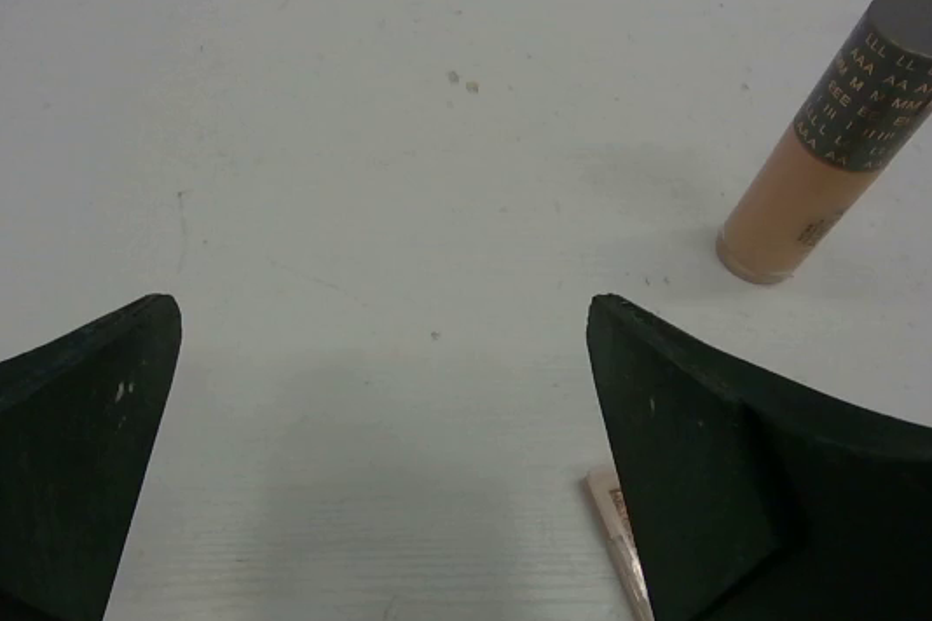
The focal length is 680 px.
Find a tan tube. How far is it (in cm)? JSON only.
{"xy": [894, 70], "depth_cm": 18.0}
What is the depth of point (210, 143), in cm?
30.2
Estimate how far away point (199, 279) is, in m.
0.263
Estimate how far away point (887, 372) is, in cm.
24.4
